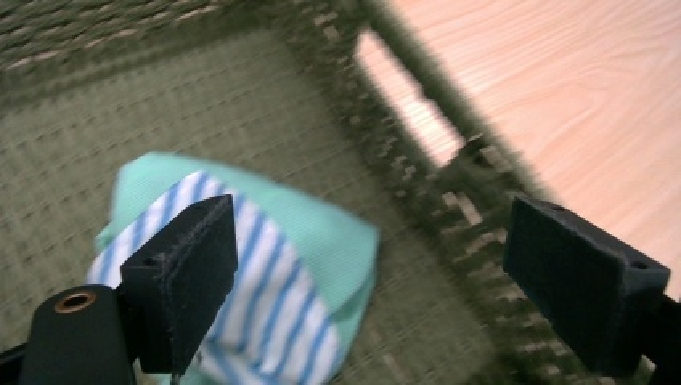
Input: Identify the one closer to the camera: point (220, 140) or point (296, 313).
Output: point (296, 313)
Input: Which is nearer in depth, point (442, 194) or point (641, 180)?
Output: point (442, 194)
Input: What's the range from the camera to point (672, 188), in centimetres? Number only.
Output: 27.5
Input: Not the pixel distance, the real one: how far is point (672, 188) from point (220, 140), in centimetres? Number only.
Output: 35.0
Input: Report the depth value at point (487, 161). Use centimetres. Number only.
Output: 13.7
Input: Work out how far point (322, 342) is from the camera's viewpoint. Use centimetres. Number only.
Output: 18.4
Input: Report the point-to-point distance between point (296, 313) and point (487, 161). Use centimetres. Number only.
Output: 11.8
